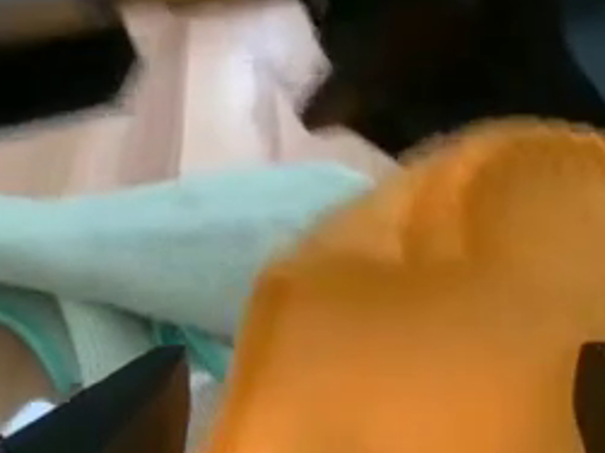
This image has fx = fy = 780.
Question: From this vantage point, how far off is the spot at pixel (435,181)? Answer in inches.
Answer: 4.0

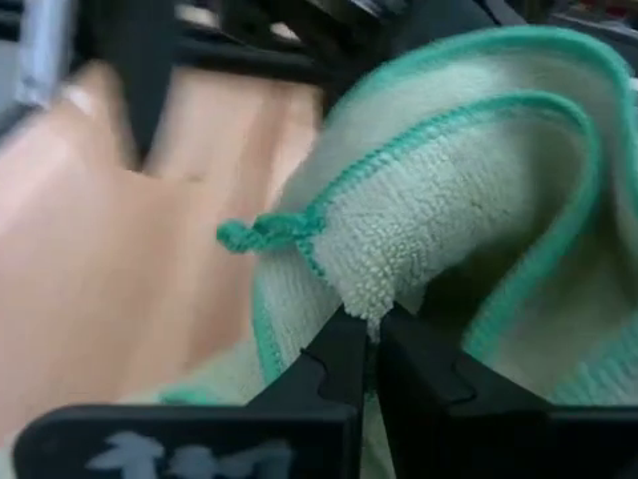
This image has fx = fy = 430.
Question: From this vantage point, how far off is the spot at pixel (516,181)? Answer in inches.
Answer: 4.0

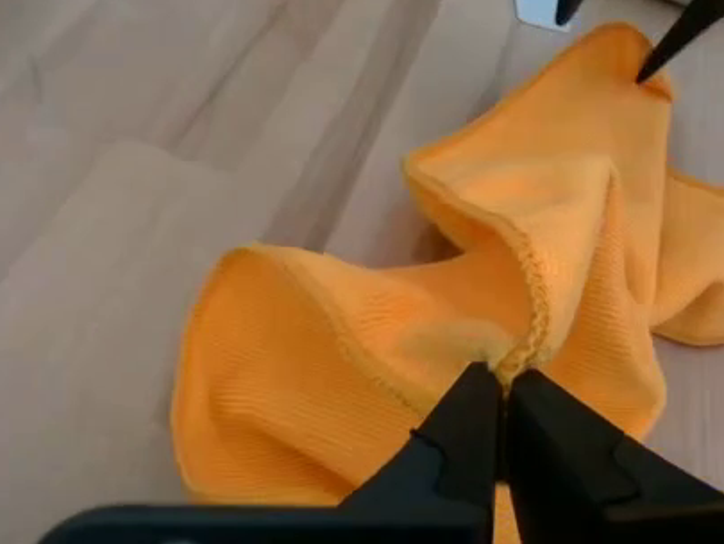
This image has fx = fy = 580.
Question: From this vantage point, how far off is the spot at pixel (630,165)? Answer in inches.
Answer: 10.0

